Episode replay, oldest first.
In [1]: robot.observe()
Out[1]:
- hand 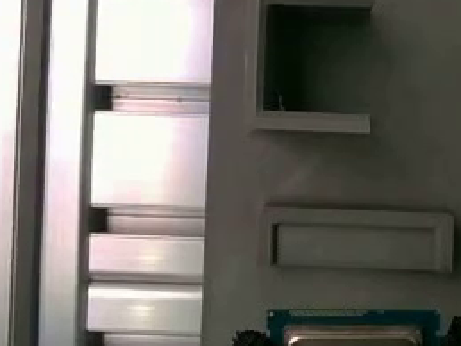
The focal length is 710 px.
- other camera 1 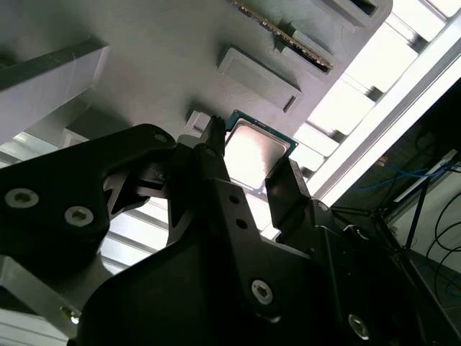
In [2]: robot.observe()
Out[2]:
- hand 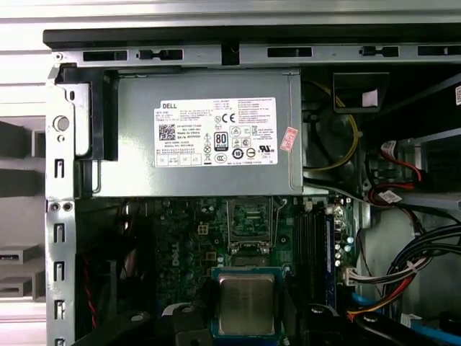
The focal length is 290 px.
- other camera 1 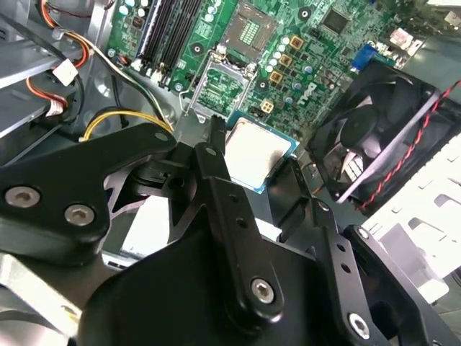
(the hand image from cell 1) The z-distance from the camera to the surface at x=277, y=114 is 7.3 in.
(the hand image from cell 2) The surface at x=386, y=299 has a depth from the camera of 10.7 in.
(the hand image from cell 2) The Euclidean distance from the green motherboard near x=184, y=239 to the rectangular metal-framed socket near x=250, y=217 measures 3.1 in.
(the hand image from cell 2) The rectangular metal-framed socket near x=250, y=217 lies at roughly 12.7 in from the camera.
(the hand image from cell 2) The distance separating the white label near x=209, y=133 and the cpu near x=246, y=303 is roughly 4.0 in.
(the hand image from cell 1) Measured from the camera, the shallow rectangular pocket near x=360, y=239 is 8.5 in away.
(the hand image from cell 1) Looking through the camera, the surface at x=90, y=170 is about 9.5 in away.
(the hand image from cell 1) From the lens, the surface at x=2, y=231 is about 9.6 in away.
